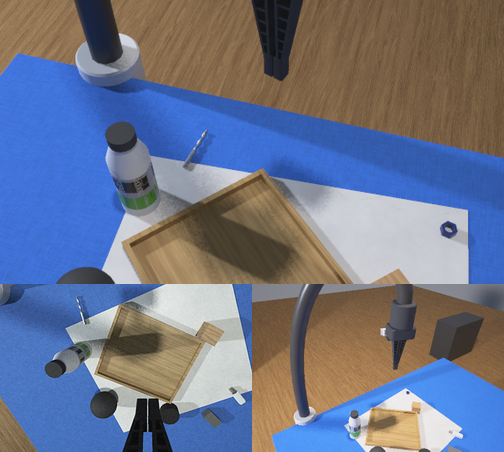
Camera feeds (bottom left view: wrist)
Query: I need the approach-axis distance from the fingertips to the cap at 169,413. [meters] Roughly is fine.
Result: 0.24m.
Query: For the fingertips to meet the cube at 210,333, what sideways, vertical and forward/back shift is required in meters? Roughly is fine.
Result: 0.13m right, then 0.01m up, then 0.24m forward.
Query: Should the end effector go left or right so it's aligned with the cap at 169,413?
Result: Right.
